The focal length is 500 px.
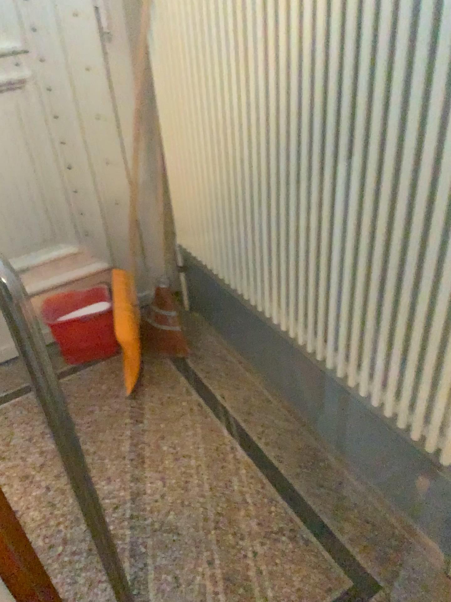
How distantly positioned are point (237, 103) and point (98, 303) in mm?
1272

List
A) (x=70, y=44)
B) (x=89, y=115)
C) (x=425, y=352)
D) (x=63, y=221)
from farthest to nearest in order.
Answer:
1. (x=63, y=221)
2. (x=89, y=115)
3. (x=70, y=44)
4. (x=425, y=352)

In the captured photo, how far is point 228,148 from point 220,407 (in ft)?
3.37

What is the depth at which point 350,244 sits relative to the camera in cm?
97

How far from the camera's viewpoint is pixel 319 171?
89 cm

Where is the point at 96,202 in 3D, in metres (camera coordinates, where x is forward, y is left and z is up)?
(2.30, 0.59, 0.42)

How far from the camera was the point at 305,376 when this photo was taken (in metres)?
1.73

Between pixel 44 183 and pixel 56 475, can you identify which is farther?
pixel 44 183

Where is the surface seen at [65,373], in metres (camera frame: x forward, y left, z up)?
(2.27, 0.72, -0.36)

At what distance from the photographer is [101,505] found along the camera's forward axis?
1.68 metres

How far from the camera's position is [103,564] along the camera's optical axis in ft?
2.68

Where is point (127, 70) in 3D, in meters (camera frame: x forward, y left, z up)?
(2.06, 0.40, 0.92)

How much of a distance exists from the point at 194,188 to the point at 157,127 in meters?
0.30

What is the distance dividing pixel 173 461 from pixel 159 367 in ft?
1.77

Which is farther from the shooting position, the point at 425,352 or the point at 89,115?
the point at 89,115

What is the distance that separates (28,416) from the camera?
2066mm

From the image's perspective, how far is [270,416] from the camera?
1.95 meters

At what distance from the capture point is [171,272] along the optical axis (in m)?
2.52

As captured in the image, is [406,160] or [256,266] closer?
[406,160]

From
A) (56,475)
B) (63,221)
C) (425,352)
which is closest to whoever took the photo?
(425,352)

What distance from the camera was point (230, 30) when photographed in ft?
4.29

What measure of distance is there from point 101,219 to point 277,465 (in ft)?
4.48

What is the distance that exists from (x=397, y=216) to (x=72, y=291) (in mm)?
1711
